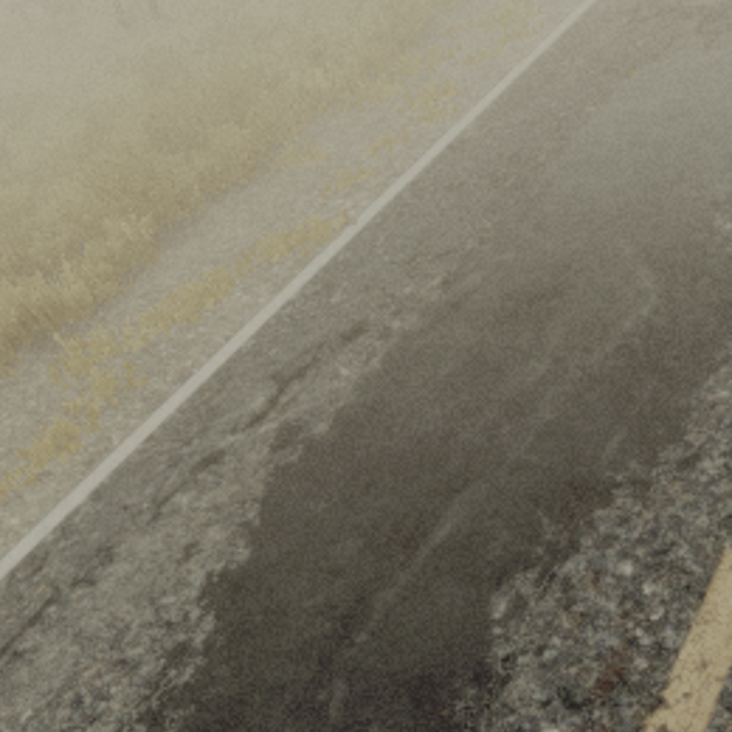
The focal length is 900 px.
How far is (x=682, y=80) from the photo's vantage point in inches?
299

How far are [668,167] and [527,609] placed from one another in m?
3.91

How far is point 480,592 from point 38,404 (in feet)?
13.9

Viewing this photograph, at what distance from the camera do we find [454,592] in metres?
3.64

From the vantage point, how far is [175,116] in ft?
33.7

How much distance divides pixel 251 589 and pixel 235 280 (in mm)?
3881

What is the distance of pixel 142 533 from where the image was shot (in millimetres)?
4668

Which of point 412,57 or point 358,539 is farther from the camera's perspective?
point 412,57

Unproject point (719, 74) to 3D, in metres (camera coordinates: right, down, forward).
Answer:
(2.69, -2.13, 7.46)

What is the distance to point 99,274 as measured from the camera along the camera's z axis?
796 cm

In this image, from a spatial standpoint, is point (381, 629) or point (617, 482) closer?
point (381, 629)

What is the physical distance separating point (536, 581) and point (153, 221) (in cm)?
628

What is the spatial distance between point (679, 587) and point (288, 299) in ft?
12.7

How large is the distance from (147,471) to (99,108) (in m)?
7.66

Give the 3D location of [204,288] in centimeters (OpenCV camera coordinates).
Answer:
(-126, -54, 723)

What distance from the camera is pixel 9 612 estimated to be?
4.45 metres

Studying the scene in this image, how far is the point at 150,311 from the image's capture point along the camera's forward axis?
7.17 meters

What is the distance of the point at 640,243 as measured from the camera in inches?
222

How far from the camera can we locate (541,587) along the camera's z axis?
3.54 meters

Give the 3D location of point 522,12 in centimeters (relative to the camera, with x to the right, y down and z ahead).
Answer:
(175, -382, 1114)

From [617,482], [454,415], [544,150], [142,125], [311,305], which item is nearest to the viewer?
[617,482]

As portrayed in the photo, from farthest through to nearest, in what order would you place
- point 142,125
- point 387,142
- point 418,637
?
point 142,125, point 387,142, point 418,637

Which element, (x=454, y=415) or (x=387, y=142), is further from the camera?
(x=387, y=142)
